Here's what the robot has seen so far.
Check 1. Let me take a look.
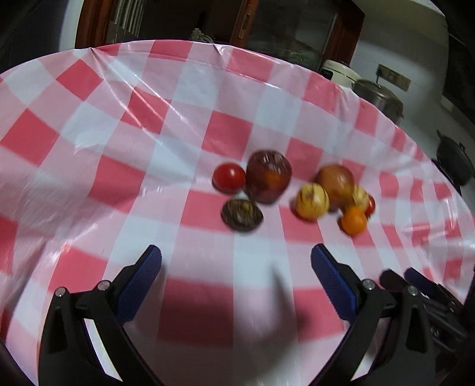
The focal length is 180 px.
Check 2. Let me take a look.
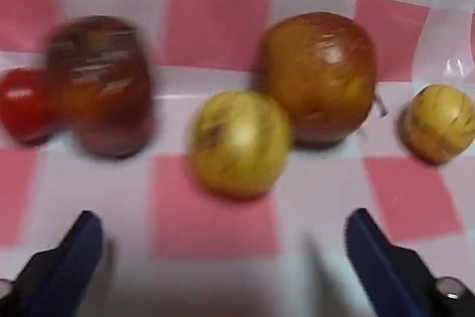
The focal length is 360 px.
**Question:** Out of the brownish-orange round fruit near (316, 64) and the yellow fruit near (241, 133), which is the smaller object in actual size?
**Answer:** the yellow fruit

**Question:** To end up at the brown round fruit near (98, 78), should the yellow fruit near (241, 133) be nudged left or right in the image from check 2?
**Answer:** left

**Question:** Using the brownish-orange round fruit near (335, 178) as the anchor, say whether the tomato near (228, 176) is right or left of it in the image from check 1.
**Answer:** left

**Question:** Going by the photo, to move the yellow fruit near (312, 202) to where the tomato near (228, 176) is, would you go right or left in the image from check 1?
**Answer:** left

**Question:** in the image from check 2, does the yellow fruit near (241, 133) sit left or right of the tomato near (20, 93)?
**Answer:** right

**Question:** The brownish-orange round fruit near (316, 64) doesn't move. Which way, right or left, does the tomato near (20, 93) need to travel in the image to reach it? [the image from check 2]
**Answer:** right

